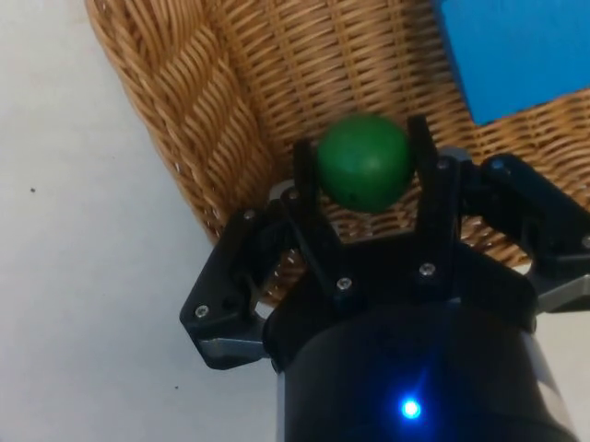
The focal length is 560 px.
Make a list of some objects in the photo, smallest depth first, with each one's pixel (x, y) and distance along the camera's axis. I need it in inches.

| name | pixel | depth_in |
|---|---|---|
| blue box | [506, 57] | 7.9 |
| brown wicker basket | [223, 90] | 10.2 |

